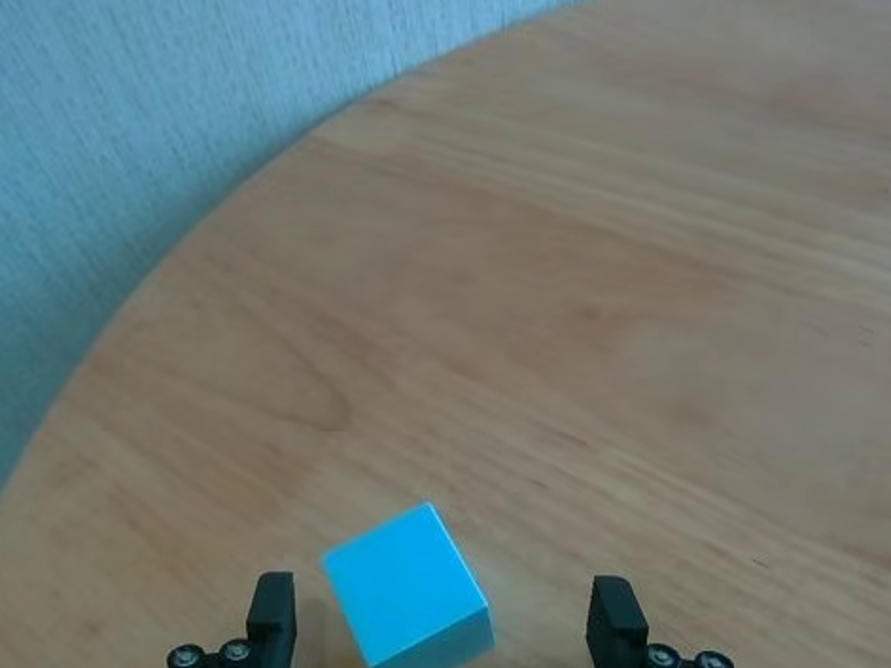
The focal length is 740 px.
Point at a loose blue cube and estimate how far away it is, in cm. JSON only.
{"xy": [405, 597], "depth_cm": 16.7}
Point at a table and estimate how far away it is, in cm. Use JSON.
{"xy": [706, 286], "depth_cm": 23.9}
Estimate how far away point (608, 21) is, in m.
0.326
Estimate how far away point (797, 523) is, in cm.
19.2
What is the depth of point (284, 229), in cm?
28.8
